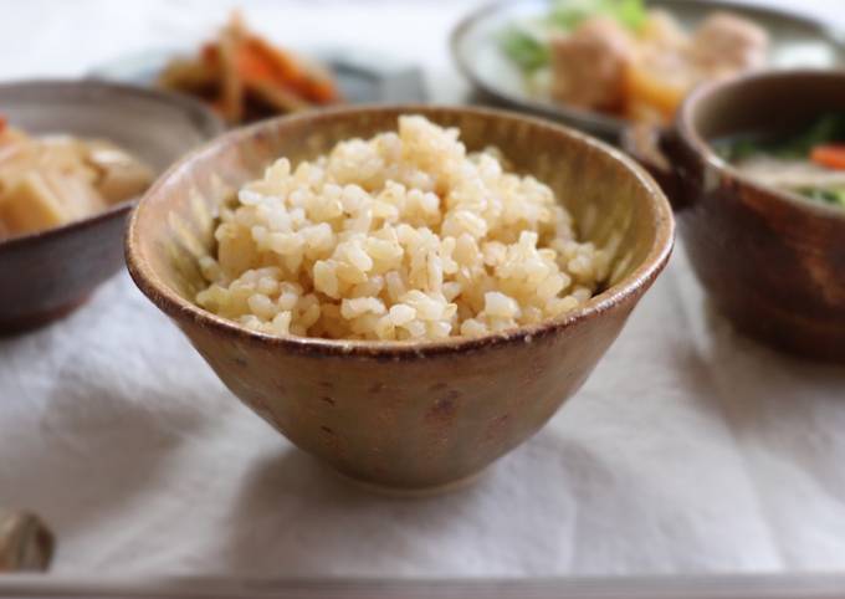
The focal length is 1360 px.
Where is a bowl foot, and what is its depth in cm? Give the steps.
Position in the image: (413, 490)
Edges: (337, 475), (485, 474)
Size in the image = sqrt((485 - 337)^2 + (475 - 474)^2) = 148 px
Real size: about 3.7 cm
Distance from the camera = focal length * real size / size in the image = 1360 * 3.7 / 148 = 34.0 cm
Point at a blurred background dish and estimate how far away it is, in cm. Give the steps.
Position in the image: (267, 75)
Edges: (98, 67), (424, 85)
Size in the image = sqrt((424 - 98)^2 + (85 - 67)^2) = 326 px
Real size: about 12.5 cm
Distance from the camera = focal length * real size / size in the image = 1360 * 12.5 / 326 = 52.1 cm
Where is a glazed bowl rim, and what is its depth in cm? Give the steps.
Position in the image: (379, 347)
Edges: (129, 257), (670, 239)
Size in the image = sqrt((670 - 129)^2 + (257 - 239)^2) = 541 px
Real size: about 12.1 cm
Distance from the camera = focal length * real size / size in the image = 1360 * 12.1 / 541 = 30.4 cm
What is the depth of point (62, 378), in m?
0.382
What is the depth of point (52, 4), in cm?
69.0
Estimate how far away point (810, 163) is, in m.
0.420
